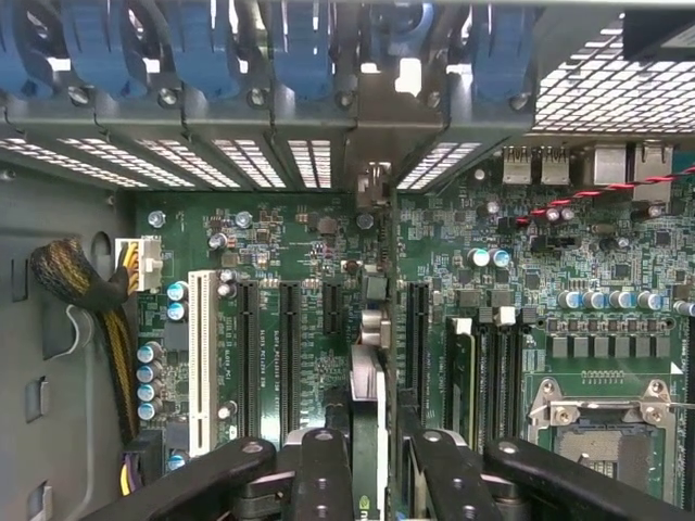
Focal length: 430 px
Operator: Report the depth value at the green motherboard at pixel (292, 234). Use a full sentence.
Robot: The camera sees the green motherboard at pixel (292, 234) at a depth of 207 mm.
Operator: Does the blue bracket clips at pixel (299, 54) sit beyond the 200 mm mark from the camera?
Robot: No.
Operator: Camera-to-surface at (690, 404) range? Use a full sentence.
Robot: The distance between the camera and the surface at (690, 404) comes out to 202 mm.
Operator: Which object, the surface at (608, 330) or the surface at (38, 312), has more distance to the camera? Use a full sentence.
Robot: Between the surface at (38, 312) and the surface at (608, 330), the one that lies farther from the camera is the surface at (608, 330).
Operator: Which of the surface at (331, 23) and the surface at (273, 422) is at the front, depth-wise? Use a full sentence.
Robot: Comparing how far the surface at (331, 23) and the surface at (273, 422) are from the camera, the nearer is the surface at (331, 23).
Operator: What's the camera depth reading for the surface at (526, 409)? Use a full sentence.
Robot: Looking through the camera, the surface at (526, 409) is about 212 mm away.
Operator: what is distance between the green motherboard at pixel (292, 234) and the blue bracket clips at pixel (299, 54)
Use a full sentence.
Robot: In the real scene, the green motherboard at pixel (292, 234) and the blue bracket clips at pixel (299, 54) are separated by 125 mm, point to point.
Operator: I'd like to know the distance between the surface at (690, 404) and the surface at (608, 330). Use a full sentence.
Robot: The distance from the surface at (690, 404) to the surface at (608, 330) is 49 mm.
